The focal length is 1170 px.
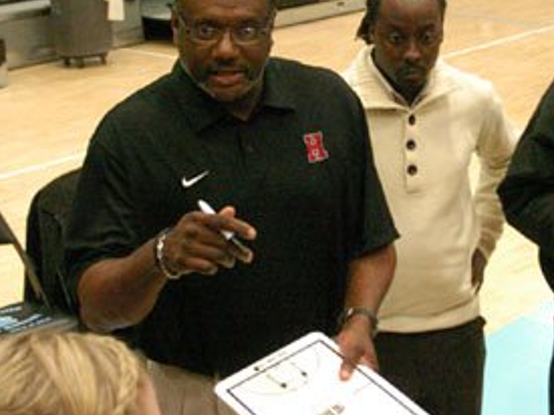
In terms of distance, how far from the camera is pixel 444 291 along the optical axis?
9.52 feet

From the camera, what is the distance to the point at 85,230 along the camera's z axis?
7.72ft

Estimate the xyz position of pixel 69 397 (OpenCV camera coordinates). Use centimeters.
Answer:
(-25, 23, 142)

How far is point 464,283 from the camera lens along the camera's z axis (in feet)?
9.63

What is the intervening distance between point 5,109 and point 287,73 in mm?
7291

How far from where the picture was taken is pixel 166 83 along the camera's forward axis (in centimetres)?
239

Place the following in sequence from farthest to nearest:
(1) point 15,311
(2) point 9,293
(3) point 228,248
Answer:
(2) point 9,293, (1) point 15,311, (3) point 228,248

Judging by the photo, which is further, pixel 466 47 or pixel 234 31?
pixel 466 47

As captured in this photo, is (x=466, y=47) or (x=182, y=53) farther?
(x=466, y=47)

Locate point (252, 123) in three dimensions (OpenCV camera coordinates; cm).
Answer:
(-5, -17, 235)

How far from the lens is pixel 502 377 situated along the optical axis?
4.75 metres

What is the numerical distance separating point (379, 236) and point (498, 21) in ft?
33.8

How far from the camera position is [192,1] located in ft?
7.47

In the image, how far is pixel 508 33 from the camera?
11.7m

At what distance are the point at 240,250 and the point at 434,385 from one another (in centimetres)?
107

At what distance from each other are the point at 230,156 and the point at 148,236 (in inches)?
9.2

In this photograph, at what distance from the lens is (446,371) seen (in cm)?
296

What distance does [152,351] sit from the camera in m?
2.45

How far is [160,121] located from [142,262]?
328 mm

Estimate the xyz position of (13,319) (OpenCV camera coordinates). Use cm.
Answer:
(-91, 39, 411)

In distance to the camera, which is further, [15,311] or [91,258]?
[15,311]

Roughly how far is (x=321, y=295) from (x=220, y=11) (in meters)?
0.62

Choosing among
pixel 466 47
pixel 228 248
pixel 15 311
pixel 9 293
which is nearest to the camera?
pixel 228 248
